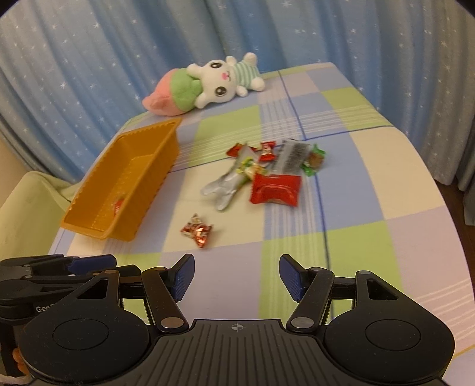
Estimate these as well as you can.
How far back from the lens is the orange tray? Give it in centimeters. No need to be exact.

47 centimetres

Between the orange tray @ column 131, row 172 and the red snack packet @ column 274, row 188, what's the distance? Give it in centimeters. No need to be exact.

36 centimetres

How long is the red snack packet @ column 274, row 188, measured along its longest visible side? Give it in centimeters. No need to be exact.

6 centimetres

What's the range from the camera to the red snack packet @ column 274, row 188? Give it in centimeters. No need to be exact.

26 centimetres

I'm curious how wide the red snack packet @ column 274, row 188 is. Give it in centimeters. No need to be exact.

3 centimetres

